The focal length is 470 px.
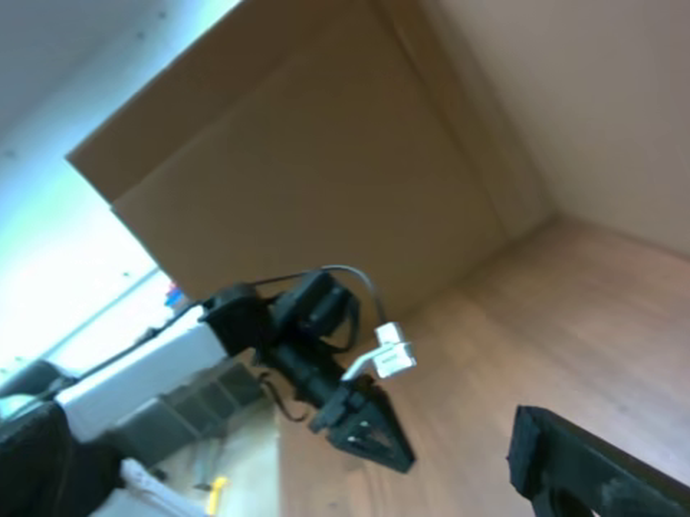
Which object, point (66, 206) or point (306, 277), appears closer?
point (306, 277)

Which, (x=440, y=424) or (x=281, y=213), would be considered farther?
(x=281, y=213)

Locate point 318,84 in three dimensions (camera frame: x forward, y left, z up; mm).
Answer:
(920, 55, 346)

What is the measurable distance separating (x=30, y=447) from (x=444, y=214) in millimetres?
1008

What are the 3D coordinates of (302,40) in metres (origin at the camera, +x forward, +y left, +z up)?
(0.892, 0.083, 0.420)

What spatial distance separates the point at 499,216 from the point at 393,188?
9.70 inches

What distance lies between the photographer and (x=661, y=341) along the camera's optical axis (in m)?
0.678

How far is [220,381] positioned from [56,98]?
5.303 ft

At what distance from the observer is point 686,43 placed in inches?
20.37

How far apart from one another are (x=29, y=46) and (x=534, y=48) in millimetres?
2103

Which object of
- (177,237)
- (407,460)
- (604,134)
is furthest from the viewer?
(177,237)

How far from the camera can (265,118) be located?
93.0 centimetres

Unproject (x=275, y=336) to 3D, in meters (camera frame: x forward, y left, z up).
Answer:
(0.498, 0.076, -0.084)

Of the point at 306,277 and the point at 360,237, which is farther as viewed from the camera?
the point at 360,237

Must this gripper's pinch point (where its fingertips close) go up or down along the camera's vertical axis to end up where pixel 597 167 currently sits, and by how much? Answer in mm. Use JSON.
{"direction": "up", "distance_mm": 187}

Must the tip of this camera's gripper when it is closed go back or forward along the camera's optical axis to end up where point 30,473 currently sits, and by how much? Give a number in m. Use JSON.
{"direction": "back", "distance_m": 0.019}

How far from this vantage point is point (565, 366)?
73.5 cm

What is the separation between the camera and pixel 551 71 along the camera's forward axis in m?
0.749

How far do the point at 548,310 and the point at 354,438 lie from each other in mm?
508

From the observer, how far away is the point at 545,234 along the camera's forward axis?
1030mm

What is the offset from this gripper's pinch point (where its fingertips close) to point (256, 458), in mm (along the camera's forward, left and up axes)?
(2014, 399, -886)

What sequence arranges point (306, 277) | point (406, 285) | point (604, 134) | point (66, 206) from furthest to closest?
point (66, 206) → point (406, 285) → point (604, 134) → point (306, 277)

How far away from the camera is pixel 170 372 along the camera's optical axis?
1.533ft

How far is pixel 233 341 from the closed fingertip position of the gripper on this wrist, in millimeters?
405

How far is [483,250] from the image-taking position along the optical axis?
108.1 centimetres

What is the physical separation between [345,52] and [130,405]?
745mm

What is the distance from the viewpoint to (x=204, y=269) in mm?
1012
